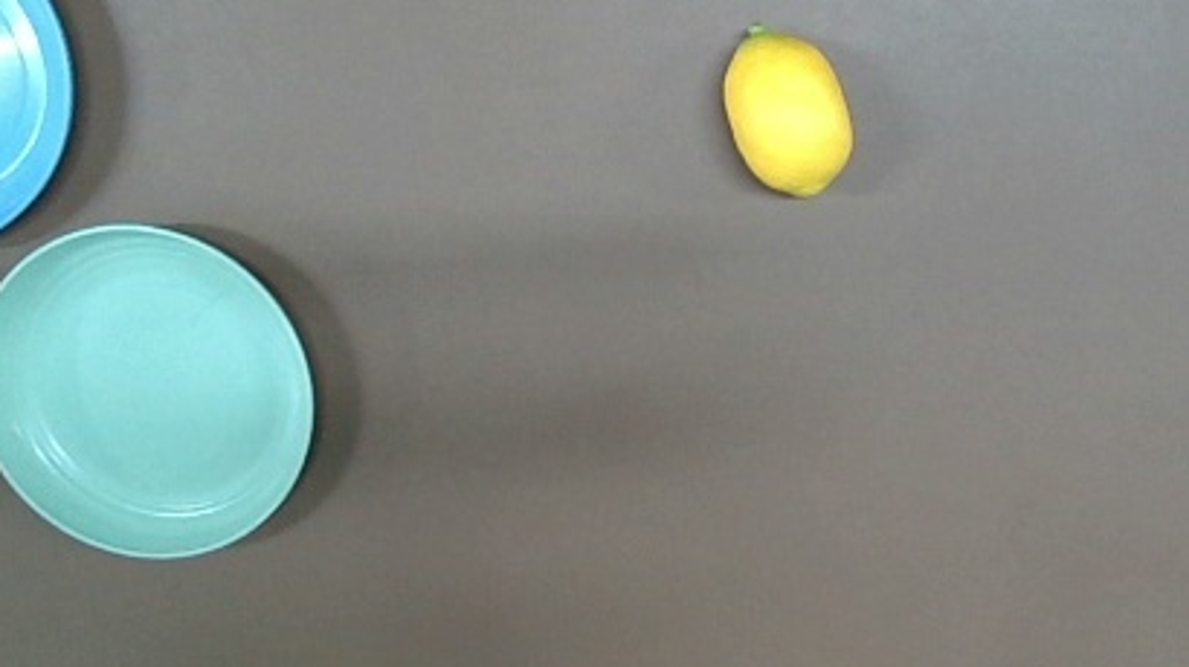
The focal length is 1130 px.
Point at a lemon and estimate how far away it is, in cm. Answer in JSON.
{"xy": [787, 111], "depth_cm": 55.7}
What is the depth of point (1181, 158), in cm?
60.7
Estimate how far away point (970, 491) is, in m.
0.649
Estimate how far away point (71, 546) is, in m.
0.681
